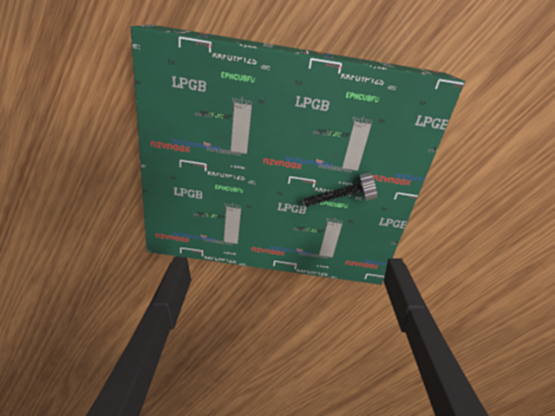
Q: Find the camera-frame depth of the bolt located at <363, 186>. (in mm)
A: 164
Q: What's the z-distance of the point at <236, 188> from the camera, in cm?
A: 18.3
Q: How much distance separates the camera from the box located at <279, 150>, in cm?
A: 17.1
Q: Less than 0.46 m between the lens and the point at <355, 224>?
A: Yes.
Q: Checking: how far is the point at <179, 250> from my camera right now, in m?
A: 0.207
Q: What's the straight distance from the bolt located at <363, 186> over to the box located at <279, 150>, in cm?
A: 4.6
